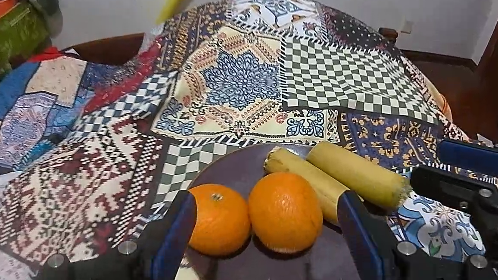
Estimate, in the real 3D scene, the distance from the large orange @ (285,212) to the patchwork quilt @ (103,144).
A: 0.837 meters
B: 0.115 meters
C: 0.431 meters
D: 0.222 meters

D: 0.222 meters

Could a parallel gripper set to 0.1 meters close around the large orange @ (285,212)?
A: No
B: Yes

B: Yes

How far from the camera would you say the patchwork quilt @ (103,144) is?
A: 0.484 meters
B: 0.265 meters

B: 0.265 meters

